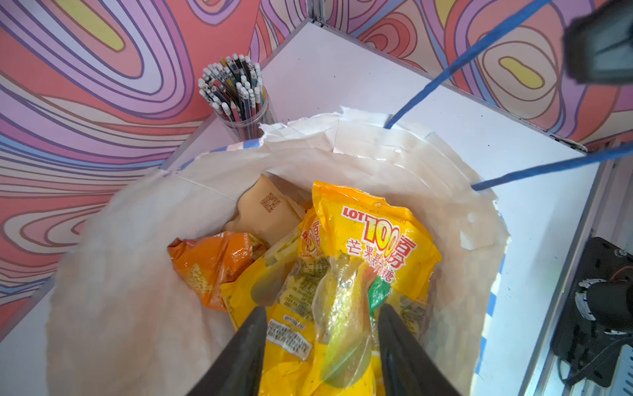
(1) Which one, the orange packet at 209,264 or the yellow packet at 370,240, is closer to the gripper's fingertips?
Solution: the yellow packet
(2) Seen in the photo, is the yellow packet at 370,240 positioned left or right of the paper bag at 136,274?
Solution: right
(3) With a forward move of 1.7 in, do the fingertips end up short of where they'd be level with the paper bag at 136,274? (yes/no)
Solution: yes
